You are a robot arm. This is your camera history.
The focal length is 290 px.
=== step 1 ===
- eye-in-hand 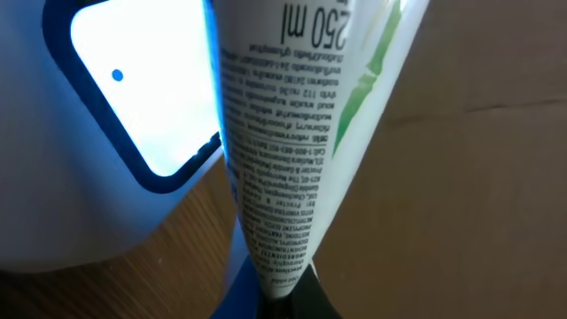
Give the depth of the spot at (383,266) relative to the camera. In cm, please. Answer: 33.8
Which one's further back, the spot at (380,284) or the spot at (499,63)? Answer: spot at (380,284)
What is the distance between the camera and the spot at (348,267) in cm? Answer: 34.7
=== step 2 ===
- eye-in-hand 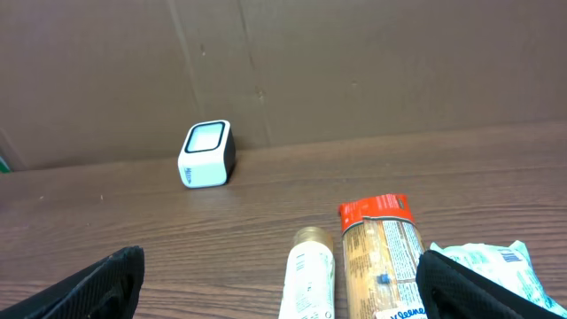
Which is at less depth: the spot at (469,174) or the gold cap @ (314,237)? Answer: gold cap @ (314,237)
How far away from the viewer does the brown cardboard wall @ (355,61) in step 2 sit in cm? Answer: 55.3
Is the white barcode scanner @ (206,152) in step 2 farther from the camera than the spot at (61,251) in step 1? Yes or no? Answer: Yes
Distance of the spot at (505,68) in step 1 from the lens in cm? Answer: 20.4
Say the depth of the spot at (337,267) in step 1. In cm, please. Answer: 35.0
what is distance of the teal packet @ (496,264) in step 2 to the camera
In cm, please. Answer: 25.4
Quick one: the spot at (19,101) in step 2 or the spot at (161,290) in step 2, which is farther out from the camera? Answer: spot at (19,101) in step 2
